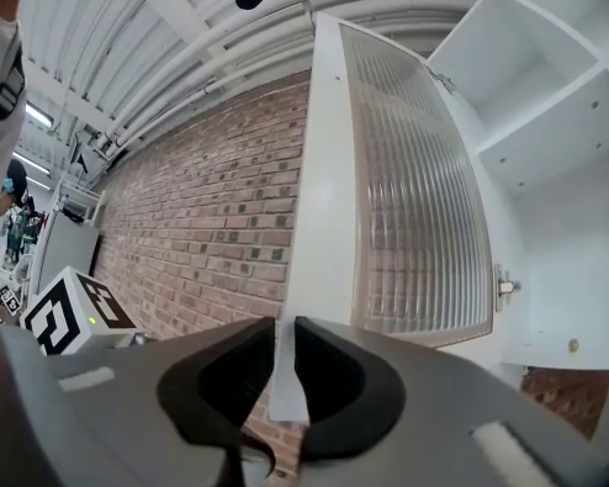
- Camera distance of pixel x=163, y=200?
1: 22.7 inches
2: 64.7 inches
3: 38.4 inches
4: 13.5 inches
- 3
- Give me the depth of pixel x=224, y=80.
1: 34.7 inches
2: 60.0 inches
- 1
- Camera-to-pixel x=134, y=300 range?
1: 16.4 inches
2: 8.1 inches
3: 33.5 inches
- 3
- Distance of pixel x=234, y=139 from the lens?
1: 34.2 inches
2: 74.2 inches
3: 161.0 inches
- 1
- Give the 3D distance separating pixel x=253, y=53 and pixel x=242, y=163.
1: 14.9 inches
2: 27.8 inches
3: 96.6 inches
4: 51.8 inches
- 2
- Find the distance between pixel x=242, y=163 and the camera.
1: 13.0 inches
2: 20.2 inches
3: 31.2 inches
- 3
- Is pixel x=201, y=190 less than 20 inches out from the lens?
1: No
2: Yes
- 1
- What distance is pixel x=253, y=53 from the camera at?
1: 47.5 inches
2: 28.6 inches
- 2
